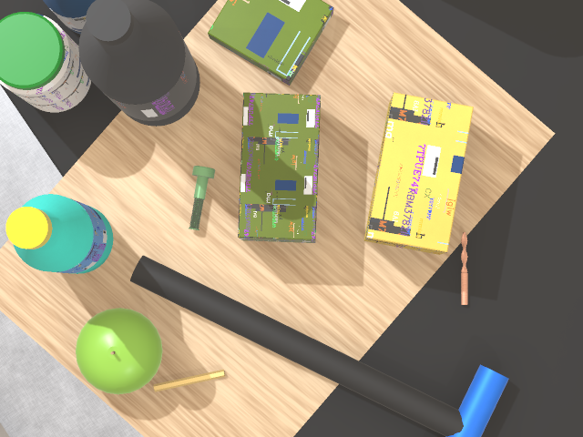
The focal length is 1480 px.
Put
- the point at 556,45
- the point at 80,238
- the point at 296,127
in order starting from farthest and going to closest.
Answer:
the point at 556,45, the point at 296,127, the point at 80,238

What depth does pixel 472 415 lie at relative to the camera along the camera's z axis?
1.24 meters

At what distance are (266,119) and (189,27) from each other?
137 millimetres

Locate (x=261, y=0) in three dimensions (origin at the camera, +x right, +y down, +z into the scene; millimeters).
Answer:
(-25, -185, 1255)

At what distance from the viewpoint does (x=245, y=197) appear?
119.8cm

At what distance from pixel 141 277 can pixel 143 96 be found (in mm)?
210

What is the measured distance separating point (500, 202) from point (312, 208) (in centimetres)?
17.9

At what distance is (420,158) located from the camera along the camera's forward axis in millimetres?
1195

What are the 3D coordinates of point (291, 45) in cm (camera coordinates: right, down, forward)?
(0.0, -14.6, 125.2)

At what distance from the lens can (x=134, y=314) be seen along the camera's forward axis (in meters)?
1.23

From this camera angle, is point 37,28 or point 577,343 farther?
point 577,343

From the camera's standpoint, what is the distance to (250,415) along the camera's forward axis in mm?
1266

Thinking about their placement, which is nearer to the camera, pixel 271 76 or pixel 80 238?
pixel 80 238

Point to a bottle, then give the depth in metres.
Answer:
(60,235), 1.094 metres

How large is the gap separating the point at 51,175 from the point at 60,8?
0.97 m

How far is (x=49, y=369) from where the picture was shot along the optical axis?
2.12 meters

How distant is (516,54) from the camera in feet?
4.19

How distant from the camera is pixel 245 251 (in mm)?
1273
